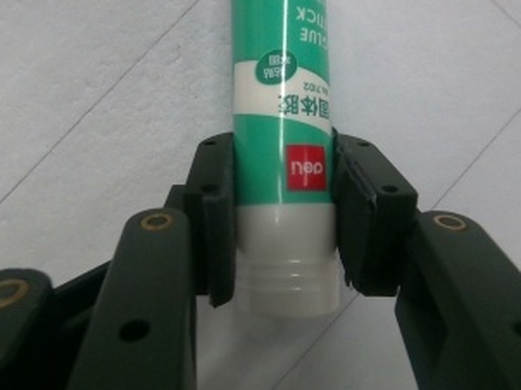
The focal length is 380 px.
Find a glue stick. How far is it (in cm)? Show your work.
Location: (285, 213)
Edges: (237, 156), (332, 154)
Apparent size = sqrt((332 - 237)**2 + (156 - 154)**2) = 95 px
Real size ~ 2.1 cm
Distance = focal length * real size / apparent size = 380 * 2.1 / 95 = 8.4 cm
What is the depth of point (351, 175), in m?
0.079
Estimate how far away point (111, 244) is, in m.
0.106
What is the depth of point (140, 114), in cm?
10.7
